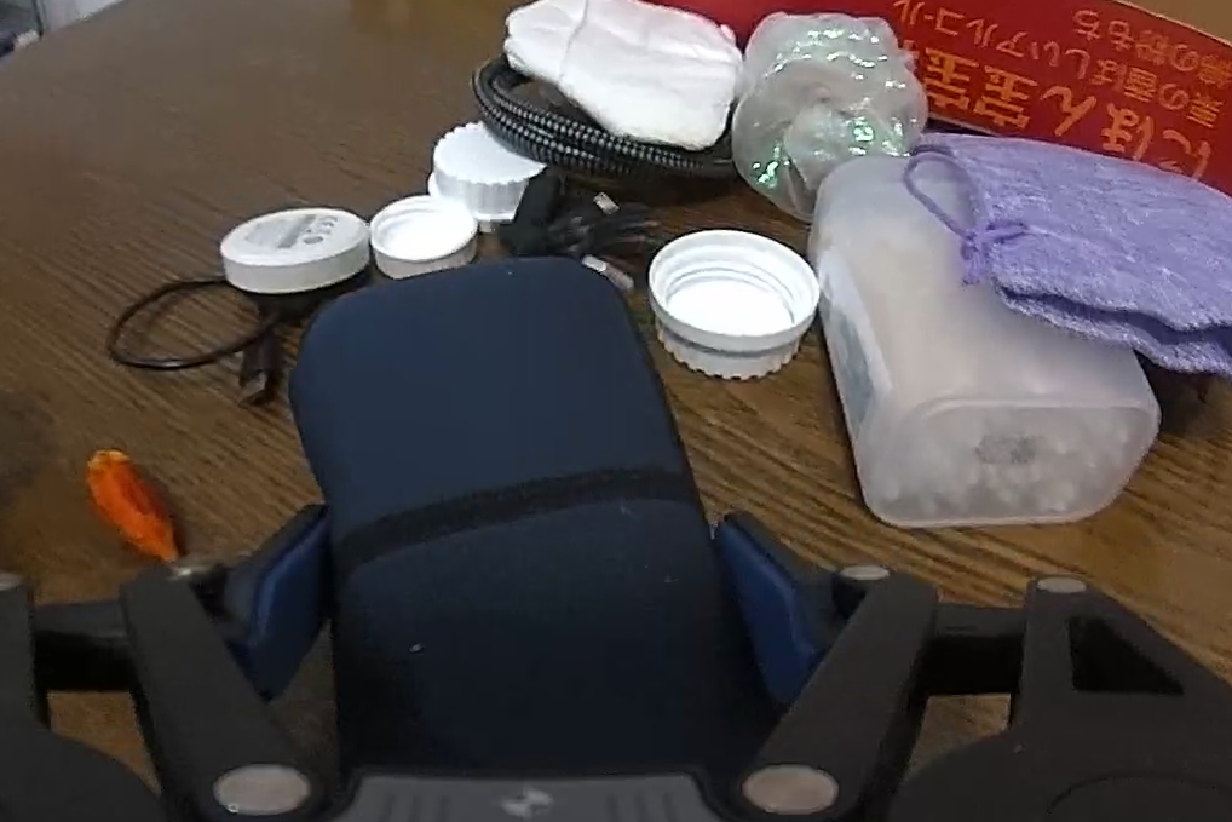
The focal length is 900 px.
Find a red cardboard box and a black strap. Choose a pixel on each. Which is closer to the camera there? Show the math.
Red cardboard box: at (1063, 16), depth ≈ 24.7 cm
Black strap: at (539, 496), depth ≈ 12.5 cm
Comparison: 12.5 < 24.7
Answer: black strap
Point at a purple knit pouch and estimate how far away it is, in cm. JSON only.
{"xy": [1136, 256], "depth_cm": 16.4}
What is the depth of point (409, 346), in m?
0.145
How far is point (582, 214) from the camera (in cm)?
23.5
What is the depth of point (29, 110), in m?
0.348
